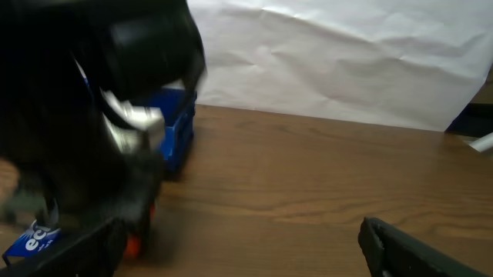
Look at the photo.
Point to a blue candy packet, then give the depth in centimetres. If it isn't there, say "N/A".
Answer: (x=31, y=238), 24 cm
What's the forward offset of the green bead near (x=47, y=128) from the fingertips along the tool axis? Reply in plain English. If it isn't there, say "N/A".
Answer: N/A
